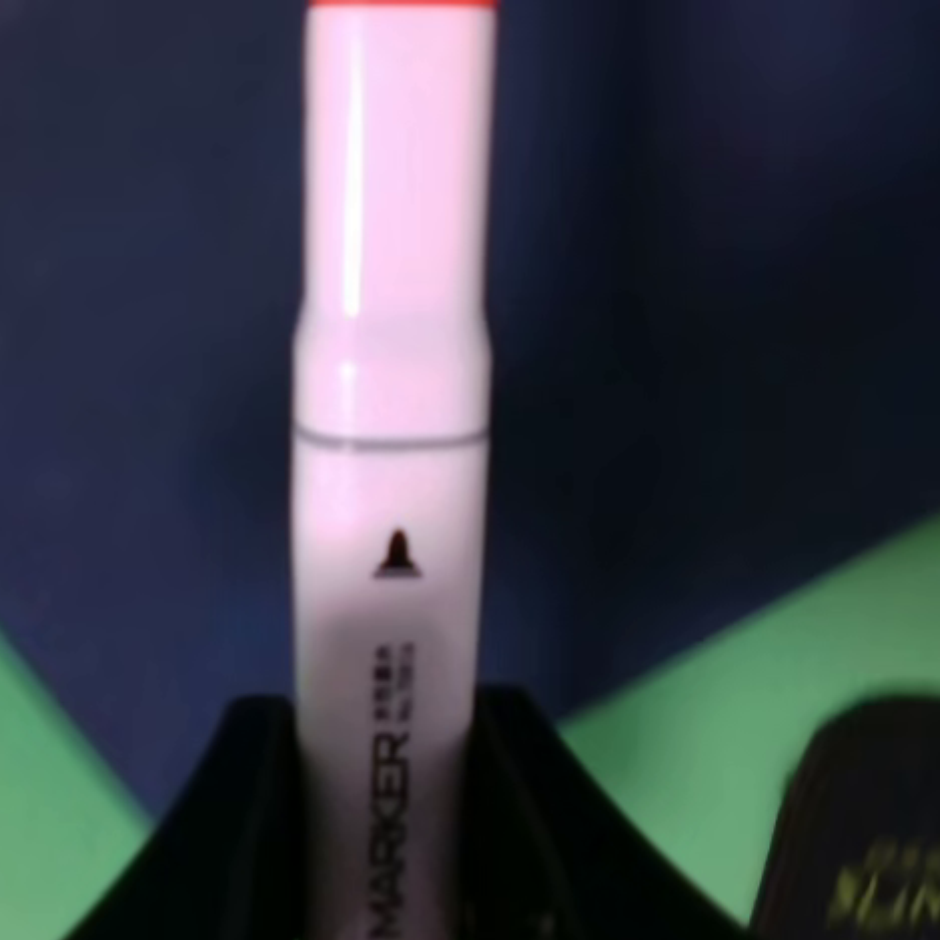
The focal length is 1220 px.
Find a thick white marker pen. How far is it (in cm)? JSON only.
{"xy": [389, 341], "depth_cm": 9.3}
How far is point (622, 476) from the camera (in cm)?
21.2
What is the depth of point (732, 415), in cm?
20.8
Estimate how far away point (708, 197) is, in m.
0.199
